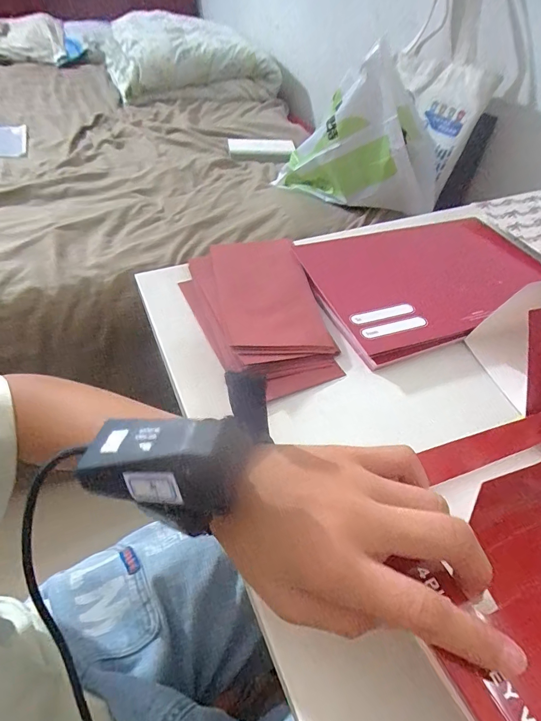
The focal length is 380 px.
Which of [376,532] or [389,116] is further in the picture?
[389,116]

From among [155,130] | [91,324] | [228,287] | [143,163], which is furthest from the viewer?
[155,130]

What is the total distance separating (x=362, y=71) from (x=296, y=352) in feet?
1.829

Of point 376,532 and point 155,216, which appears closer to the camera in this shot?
point 376,532

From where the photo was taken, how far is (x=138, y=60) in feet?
3.576

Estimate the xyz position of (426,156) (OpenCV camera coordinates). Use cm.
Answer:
(29.9, -39.1, 73.6)

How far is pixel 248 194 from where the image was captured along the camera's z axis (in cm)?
79.1

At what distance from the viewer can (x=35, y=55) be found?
1.347m

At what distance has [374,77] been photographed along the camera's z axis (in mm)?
614

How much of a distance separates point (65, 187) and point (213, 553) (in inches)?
30.94

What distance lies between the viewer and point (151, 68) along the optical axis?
107.7cm

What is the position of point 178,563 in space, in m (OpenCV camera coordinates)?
(-0.079, 0.175, 0.331)

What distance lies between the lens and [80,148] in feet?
2.993

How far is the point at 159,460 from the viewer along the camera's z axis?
0.144 m

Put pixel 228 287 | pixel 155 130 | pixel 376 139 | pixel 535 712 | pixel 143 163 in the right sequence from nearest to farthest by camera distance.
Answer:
pixel 535 712 < pixel 228 287 < pixel 376 139 < pixel 143 163 < pixel 155 130

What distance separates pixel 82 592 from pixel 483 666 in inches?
12.59

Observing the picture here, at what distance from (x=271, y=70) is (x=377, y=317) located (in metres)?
1.227

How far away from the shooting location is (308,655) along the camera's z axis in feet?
0.652

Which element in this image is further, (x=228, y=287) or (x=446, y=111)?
(x=446, y=111)

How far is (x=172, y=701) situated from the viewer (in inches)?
10.36

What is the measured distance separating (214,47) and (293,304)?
1190 mm

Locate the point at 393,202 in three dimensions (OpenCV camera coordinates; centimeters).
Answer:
(24.4, -31.4, 76.2)

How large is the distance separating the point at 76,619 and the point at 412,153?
86.6 centimetres
